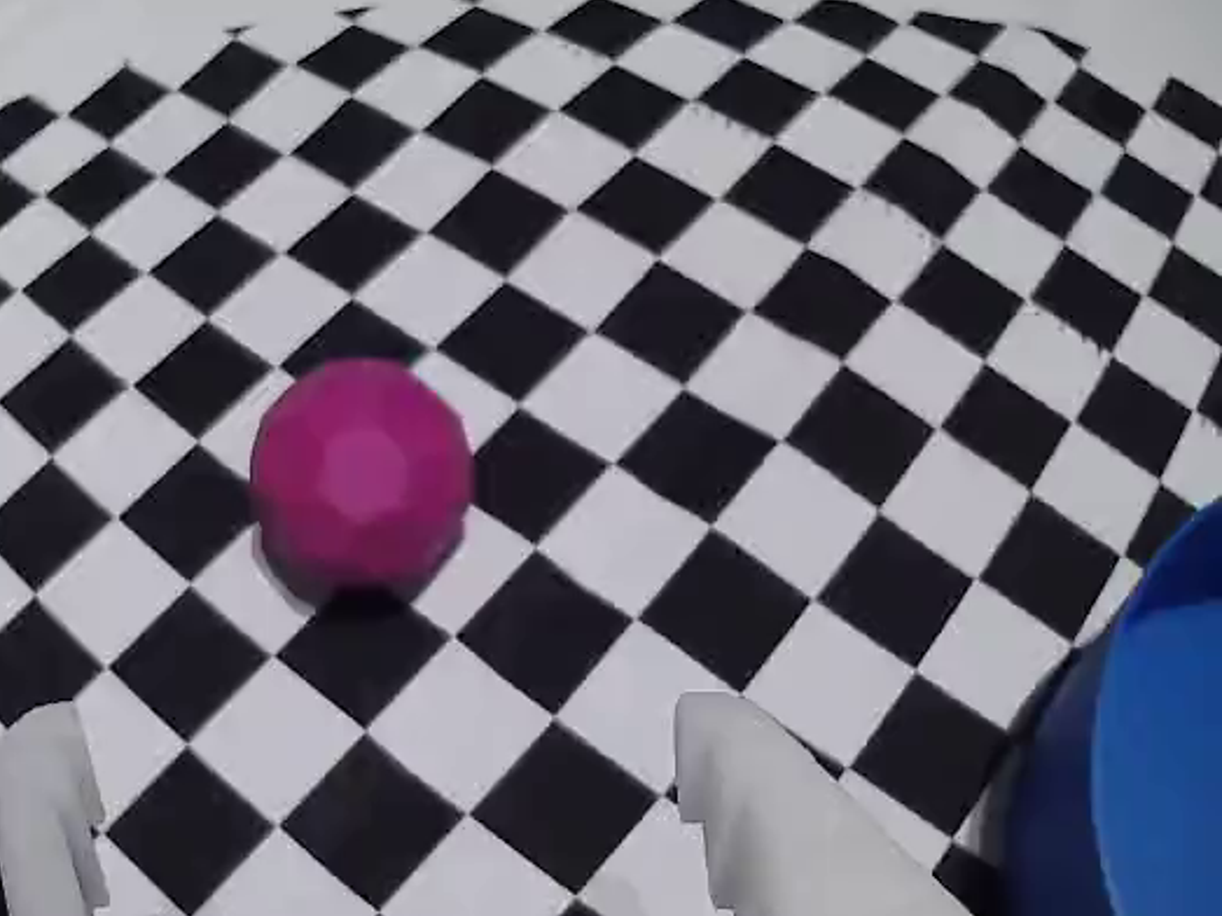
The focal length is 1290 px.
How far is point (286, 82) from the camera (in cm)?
26.8
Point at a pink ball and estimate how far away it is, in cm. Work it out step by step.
Location: (360, 473)
Edge pixels: (352, 357), (370, 590)
Apparent size = sqrt((370 - 352)^2 + (590 - 357)^2) = 234 px
True size: about 3.5 cm
Distance from the camera = focal length * true size / apparent size = 1290 * 3.5 / 234 = 19.3 cm
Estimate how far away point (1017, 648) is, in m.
0.195
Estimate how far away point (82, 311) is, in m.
0.235
